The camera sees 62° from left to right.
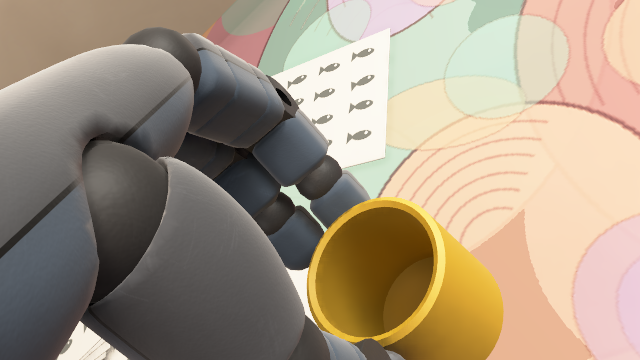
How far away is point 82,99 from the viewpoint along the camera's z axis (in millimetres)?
76

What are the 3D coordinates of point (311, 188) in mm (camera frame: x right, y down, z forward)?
(-2, 2, 154)

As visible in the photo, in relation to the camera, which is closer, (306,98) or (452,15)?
(452,15)

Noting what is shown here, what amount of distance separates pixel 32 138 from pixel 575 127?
0.463 meters

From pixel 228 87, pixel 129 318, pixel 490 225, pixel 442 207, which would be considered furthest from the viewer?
pixel 442 207

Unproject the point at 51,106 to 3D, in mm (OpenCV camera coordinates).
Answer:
(-36, -10, 71)

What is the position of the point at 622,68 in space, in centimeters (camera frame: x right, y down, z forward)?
(25.5, -9.4, 44.7)

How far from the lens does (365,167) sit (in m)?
0.574

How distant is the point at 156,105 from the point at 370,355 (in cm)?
6.7

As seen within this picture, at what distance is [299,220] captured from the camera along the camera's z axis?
0.160 m

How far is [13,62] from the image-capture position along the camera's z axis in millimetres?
1294

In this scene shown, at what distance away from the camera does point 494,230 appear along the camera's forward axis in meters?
0.456

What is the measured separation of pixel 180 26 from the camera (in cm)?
137.1

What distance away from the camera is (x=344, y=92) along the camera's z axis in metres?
0.642

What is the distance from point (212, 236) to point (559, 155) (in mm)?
434

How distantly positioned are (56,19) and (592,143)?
123.2 cm

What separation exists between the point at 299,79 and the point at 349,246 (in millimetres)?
569

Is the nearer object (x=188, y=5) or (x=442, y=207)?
(x=442, y=207)

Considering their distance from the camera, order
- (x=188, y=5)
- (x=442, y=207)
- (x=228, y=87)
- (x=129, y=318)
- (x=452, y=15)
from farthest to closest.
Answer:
(x=188, y=5)
(x=452, y=15)
(x=442, y=207)
(x=228, y=87)
(x=129, y=318)

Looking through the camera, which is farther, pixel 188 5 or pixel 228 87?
pixel 188 5

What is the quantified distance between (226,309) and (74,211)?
0.025m

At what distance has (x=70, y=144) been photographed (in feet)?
0.222

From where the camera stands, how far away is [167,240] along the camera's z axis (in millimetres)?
70
